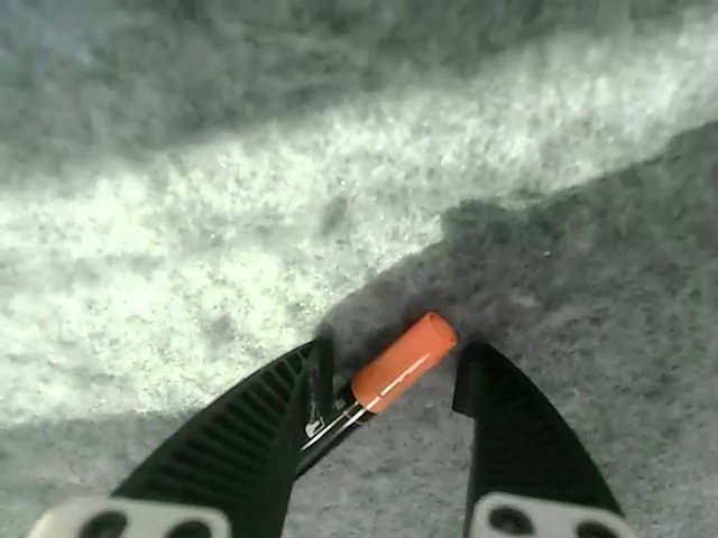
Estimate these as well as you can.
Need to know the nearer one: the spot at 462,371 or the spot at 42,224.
Should be the spot at 42,224.
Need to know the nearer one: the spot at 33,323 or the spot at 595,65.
Should be the spot at 595,65.
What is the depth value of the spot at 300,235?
9.8 cm or so.
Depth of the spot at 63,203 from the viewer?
Roughly 9.1 cm from the viewpoint.
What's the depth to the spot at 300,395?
Depth: 10.7 cm.
